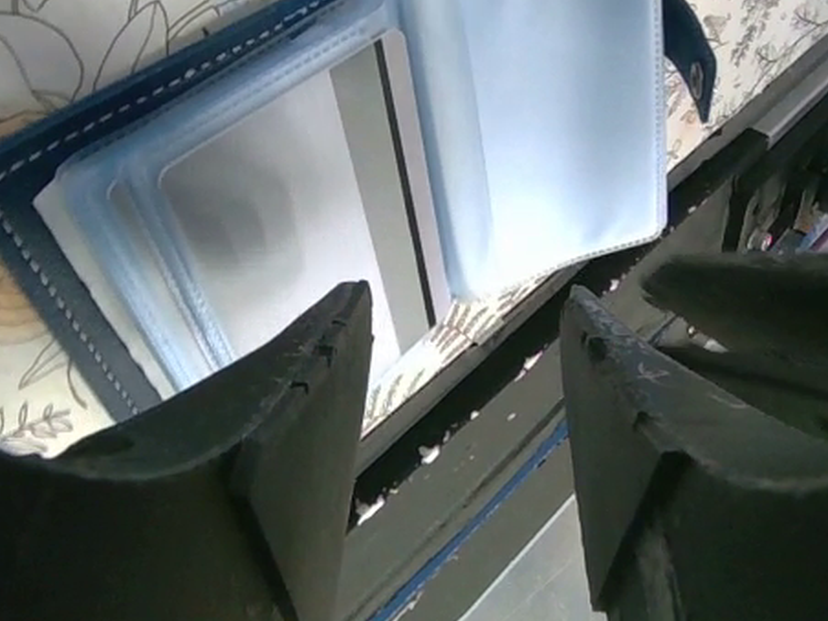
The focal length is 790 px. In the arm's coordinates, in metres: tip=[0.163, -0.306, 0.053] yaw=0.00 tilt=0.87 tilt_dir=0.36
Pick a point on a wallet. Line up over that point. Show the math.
Wallet: at (396, 138)
Going straight down, the gripper lands at: (359, 237)
Gap right in the picture ~ 0.011 m
Gap up in the picture ~ 0.020 m
Picture right, in the arm's axes = (cos(yaw), sin(yaw)) = (cos(0.00), sin(0.00)) = (1.000, 0.000)
Picture up, in the arm's axes = (-sin(yaw), cos(yaw)) = (0.000, 1.000)
Move = gap right * picture right + gap up * picture up = 0.011 * (1.000, 0.000) + 0.020 * (0.000, 1.000) = (0.011, 0.020) m
Target = tip + move = (0.163, -0.306) + (0.011, 0.020) = (0.174, -0.286) m
Distance to move = sqrt(0.011**2 + 0.020**2) = 0.023 m
Lined up already (within 0.02 m)? 0.023 >= 0.02, so no
